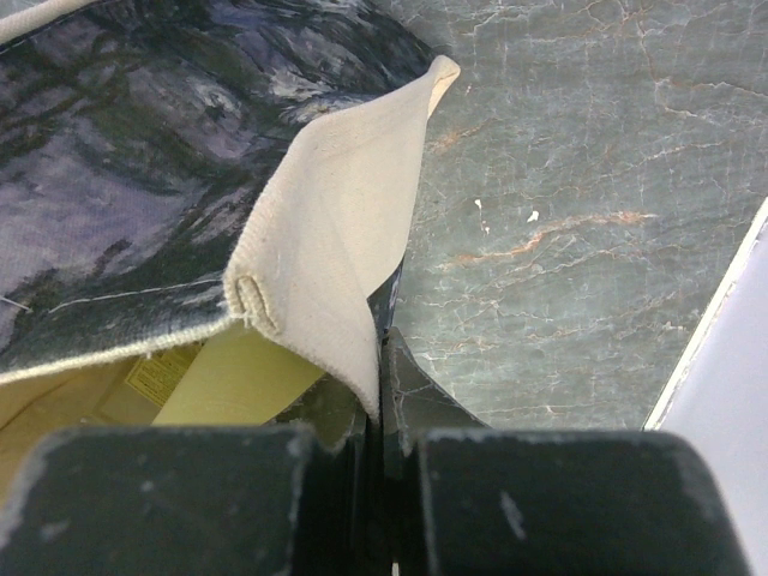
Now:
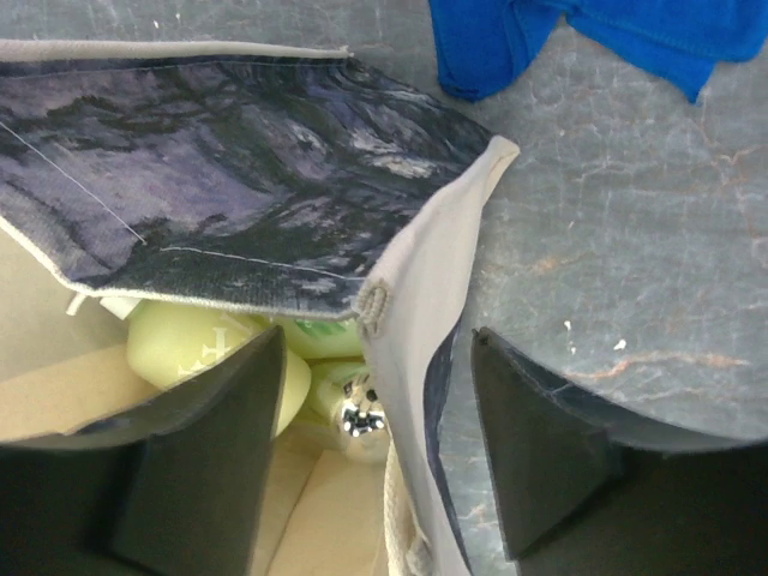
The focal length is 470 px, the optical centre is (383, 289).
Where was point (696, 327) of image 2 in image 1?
[605, 185]
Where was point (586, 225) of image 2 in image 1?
[484, 87]
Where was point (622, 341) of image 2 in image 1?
[534, 212]
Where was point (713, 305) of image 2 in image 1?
[620, 160]
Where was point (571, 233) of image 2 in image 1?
[470, 99]
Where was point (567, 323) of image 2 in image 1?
[477, 201]
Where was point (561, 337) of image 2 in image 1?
[473, 218]
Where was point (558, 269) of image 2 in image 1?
[461, 143]
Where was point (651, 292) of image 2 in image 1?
[558, 154]
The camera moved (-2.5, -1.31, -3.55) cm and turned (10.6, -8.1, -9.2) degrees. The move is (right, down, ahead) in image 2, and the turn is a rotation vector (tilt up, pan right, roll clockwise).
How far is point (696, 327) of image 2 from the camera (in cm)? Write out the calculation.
Same point in image 1: (605, 185)
Lens distortion: small
Without the rotation = (605, 185) rotated by (-10.6, 8.1, 9.2) degrees = (696, 313)
Disparity in y = 313 - 327 = -14 px
Pixels from centre = 313 - 289 = 24 px
Depth = (focal length · move down - pixels from centre · move ahead) / disparity = (470 · (-1.31) - 24 · (-3.55)) / (-14) = (-615.7 - (-85.2)) / (-14) = -530.5 / (-14) = 37.9 cm
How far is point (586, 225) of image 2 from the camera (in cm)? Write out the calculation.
Same point in image 1: (484, 87)
Lens distortion: small
Without the rotation = (484, 87) rotated by (-10.6, 8.1, 9.2) degrees = (572, 200)
Disparity in y = 200 - 225 = -25 px
Pixels from centre = 200 - 289 = -89 px
Depth = (focal length · move down - pixels from centre · move ahead) / disparity = (470 · (-1.31) - (-89) · (-3.55)) / (-25) = (-615.7 - 315.95) / (-25) = -931.65 / (-25) = 37.3 cm
